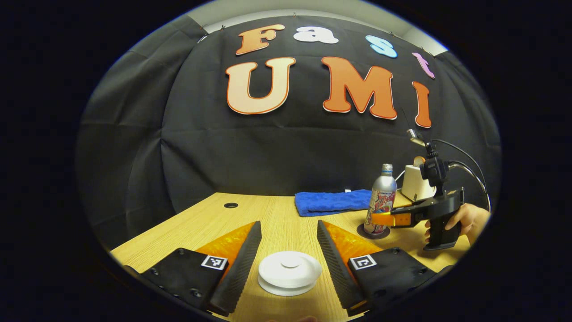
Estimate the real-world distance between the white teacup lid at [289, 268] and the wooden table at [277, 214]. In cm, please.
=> About 30.5cm.
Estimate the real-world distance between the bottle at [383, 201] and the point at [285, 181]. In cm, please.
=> About 42.1cm.
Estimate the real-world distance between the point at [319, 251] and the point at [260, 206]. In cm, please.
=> About 30.7cm.
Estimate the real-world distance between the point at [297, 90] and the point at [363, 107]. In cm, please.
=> About 28.4cm.
